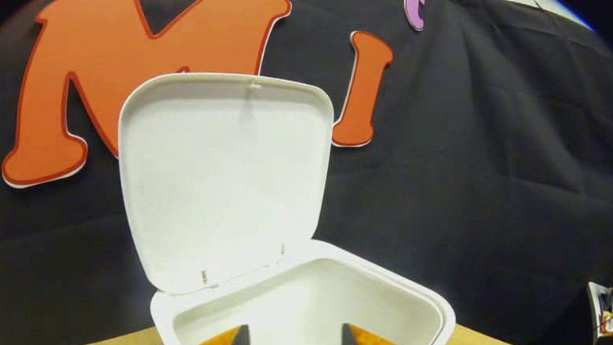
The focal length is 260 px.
In the real scene, pixel (266,57) and pixel (310,235) are separated by 300 millimeters, point to point.
Seen from the camera, pixel (202,86) lies at a depth of 167 millimeters.
Looking at pixel (461,206) and pixel (221,70), the camera sits closer to pixel (221,70).
Going straight from pixel (221,70) to pixel (461,206) covers 715 millimeters.
The actual distance between pixel (135,168) and pixel (490,188) is close to 790 millimeters.
